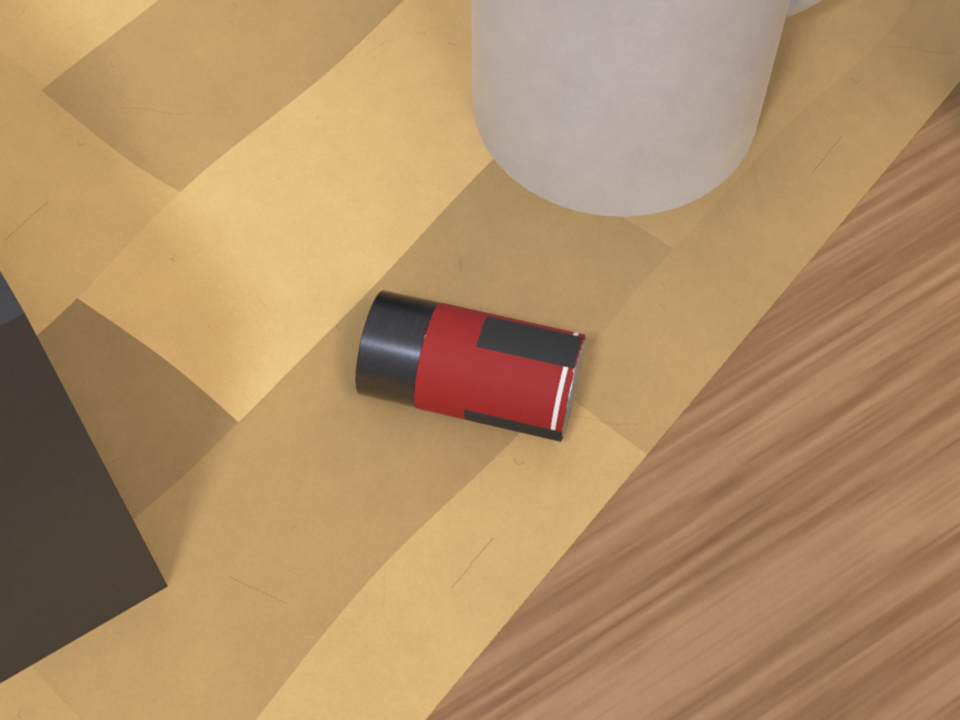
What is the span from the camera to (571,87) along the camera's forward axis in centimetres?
34.3

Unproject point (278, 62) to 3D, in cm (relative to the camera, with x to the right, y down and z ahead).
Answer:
(-5.7, -8.3, 40.8)

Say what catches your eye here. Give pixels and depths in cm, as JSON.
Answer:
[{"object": "battery", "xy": [469, 364], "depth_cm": 33.3}]

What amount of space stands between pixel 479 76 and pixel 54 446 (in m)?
0.163

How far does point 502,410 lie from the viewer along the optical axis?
335mm

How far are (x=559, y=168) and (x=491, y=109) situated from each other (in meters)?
0.024

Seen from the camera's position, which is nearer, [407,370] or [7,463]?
[7,463]

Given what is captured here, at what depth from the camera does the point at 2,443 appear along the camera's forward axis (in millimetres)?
251

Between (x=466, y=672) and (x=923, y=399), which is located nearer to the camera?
(x=466, y=672)

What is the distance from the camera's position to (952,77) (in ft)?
1.331

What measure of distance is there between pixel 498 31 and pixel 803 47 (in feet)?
0.356

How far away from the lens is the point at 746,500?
34.4 centimetres

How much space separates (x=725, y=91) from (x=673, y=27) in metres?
0.033

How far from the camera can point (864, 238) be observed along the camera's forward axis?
1.248ft

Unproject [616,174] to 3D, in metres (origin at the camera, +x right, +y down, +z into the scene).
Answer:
(0.034, -0.047, 0.367)

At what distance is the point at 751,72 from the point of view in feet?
1.151

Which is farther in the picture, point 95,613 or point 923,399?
point 923,399

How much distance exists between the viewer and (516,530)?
33.9 cm
